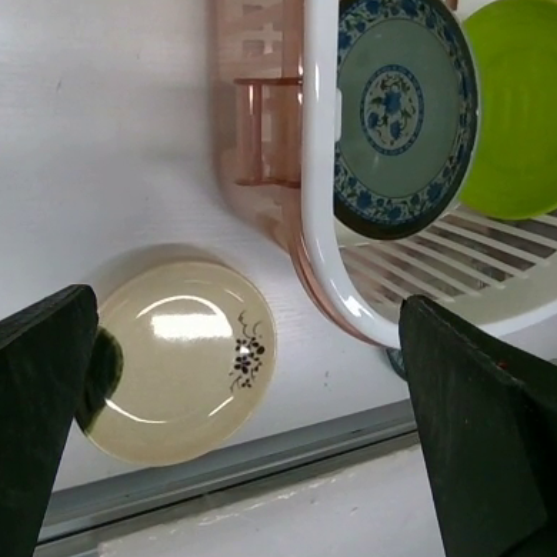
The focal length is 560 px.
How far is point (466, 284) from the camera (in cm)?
35.7
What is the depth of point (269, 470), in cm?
47.7
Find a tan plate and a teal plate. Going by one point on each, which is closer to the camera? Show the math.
Tan plate: pixel (192, 329), depth ≈ 40.3 cm
Teal plate: pixel (404, 60), depth ≈ 31.2 cm
Compare the depths: 31.2 < 40.3
Closer to the camera: teal plate
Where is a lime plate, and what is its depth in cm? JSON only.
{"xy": [544, 62], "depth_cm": 36.8}
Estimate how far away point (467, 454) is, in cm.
9.8
